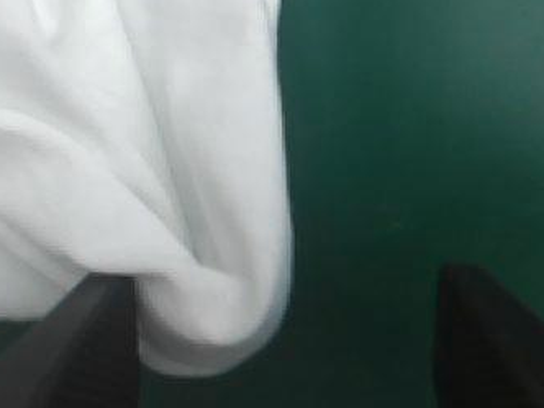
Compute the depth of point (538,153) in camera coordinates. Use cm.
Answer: Around 13.6 cm.
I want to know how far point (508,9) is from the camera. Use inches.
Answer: Approximately 5.1 in.
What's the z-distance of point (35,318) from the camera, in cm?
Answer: I'd say 15.1 cm.
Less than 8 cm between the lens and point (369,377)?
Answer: No
